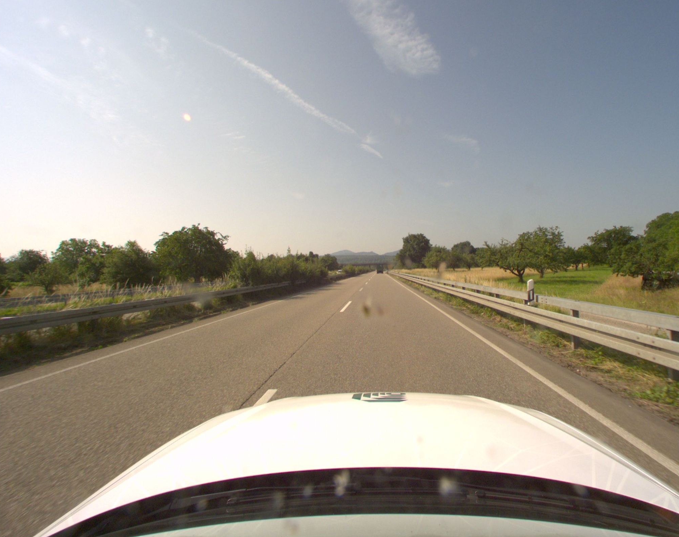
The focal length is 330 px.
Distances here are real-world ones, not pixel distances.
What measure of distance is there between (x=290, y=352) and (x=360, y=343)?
4.76 ft

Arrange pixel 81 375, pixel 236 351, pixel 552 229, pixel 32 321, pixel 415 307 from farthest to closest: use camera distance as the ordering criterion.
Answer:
pixel 552 229, pixel 415 307, pixel 32 321, pixel 236 351, pixel 81 375

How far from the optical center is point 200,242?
52.0 meters

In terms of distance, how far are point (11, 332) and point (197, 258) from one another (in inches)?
1887

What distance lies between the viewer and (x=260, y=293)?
1942cm

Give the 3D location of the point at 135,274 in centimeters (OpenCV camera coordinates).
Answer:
(-2781, 83, 4886)

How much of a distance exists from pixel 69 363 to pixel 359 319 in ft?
21.4

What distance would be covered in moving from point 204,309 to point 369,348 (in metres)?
9.75

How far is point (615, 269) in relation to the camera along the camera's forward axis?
23998 mm

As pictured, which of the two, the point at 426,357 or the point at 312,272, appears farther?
the point at 312,272

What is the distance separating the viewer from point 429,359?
536cm

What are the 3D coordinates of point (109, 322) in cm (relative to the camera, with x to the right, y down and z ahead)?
(-597, 142, 936)

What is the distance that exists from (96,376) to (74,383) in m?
0.28

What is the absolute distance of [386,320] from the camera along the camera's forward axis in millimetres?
9660

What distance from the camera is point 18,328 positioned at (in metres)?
6.96

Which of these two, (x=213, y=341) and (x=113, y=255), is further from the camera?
(x=113, y=255)

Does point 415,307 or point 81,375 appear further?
point 415,307

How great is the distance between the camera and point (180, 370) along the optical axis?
542cm

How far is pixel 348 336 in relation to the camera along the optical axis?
296 inches

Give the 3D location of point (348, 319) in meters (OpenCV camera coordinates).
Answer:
(0.34, 1.57, 10.14)

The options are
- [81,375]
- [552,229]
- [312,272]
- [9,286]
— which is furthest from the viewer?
[552,229]

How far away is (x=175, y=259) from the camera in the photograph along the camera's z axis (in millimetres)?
50764

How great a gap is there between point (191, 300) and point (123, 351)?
6.05 metres
